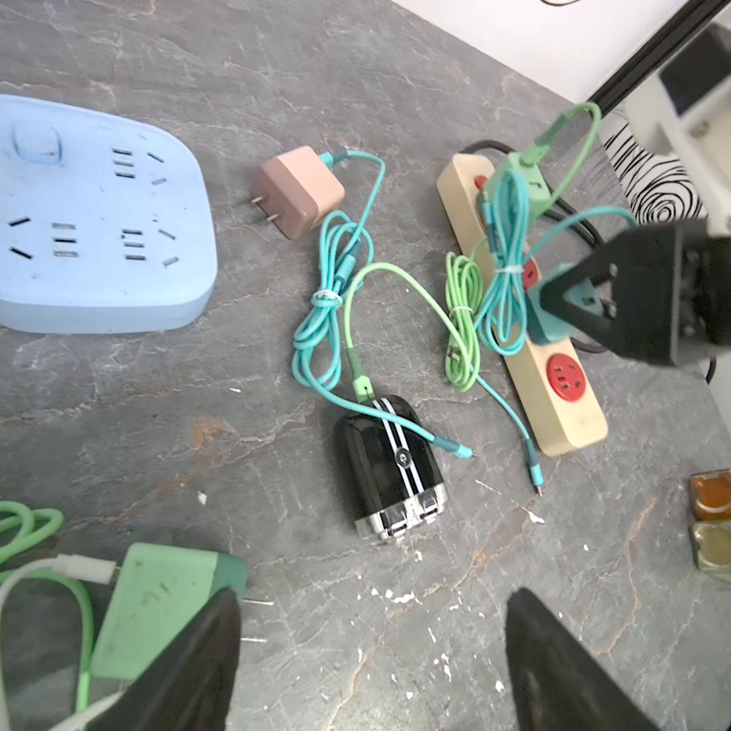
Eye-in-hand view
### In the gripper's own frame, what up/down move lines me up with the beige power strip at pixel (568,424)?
Down: 8.2cm

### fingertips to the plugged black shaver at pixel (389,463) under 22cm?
Yes

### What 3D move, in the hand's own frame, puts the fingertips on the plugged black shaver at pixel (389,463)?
Right: 0.7cm, down: 4.9cm and forward: 10.7cm

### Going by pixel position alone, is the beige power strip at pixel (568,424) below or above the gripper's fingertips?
Above

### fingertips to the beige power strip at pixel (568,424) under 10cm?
No

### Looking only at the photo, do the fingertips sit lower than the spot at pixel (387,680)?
No

